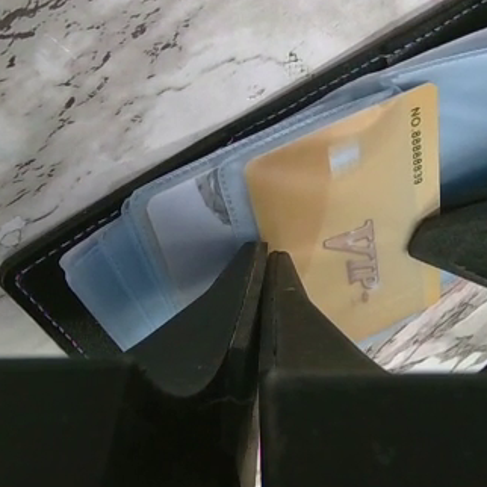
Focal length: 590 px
If a hand at the photo's centre reaches for the card holder at x=32, y=277, does it go left or right?
[A] left
[B] right
A
To get the tan-gold card at x=341, y=197 out of the picture by the longest sideways route, do I slide it right or left?
[A] right
[B] left
B
Which side edge, left or right, could the tan-gold card at x=341, y=197 reach only after the longer sideways trip?
[A] right
[B] left
B
